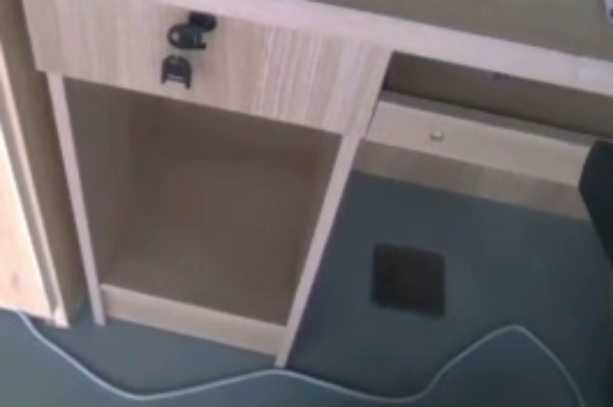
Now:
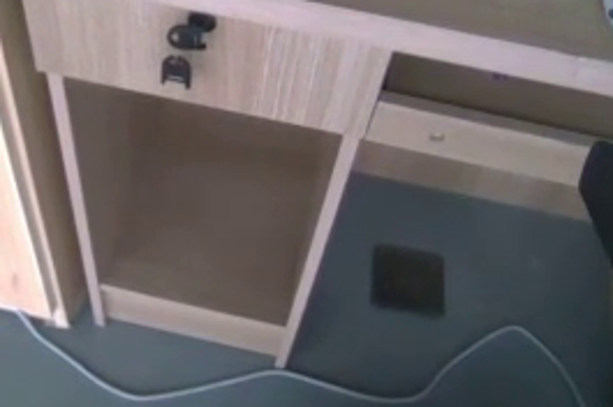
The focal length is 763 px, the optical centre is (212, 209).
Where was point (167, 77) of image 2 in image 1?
[167, 77]
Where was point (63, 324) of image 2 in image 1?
[63, 324]
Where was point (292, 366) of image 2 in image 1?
[292, 365]
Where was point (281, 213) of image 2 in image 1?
[281, 213]
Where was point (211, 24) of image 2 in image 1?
[211, 23]
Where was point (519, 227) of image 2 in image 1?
[519, 227]
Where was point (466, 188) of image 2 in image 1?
[466, 187]
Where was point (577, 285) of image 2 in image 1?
[577, 284]
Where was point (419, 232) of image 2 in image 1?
[420, 231]
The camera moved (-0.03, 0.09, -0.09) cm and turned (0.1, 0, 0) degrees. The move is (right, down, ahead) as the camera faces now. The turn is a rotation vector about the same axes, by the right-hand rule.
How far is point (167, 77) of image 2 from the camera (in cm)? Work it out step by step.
Match in image 1: (167, 77)
Lens distortion: small
Without the rotation = (167, 77) rotated by (-0.1, 0, 0) degrees = (167, 78)
Shift in y = 78 - 77 = 1 px, too small to triangulate
Depth ≈ 58.6 cm
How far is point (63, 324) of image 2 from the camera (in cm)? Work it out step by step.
Match in image 1: (63, 324)
Lens distortion: small
Without the rotation = (63, 324) rotated by (-0.1, 0, 0) degrees = (63, 325)
Shift in y = 325 - 324 = 1 px, too small to triangulate
Depth ≈ 106.5 cm
